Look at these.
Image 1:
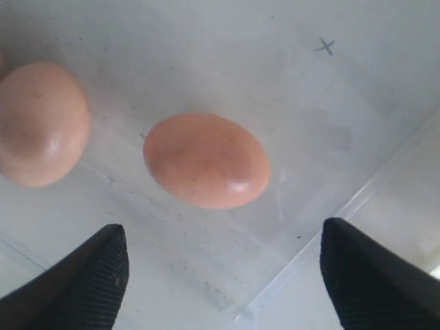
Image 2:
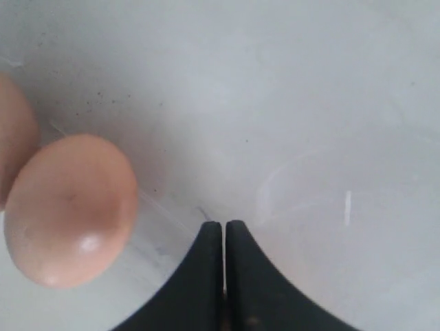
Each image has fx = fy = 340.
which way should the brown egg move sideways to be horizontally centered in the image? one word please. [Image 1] right
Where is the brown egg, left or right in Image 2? left
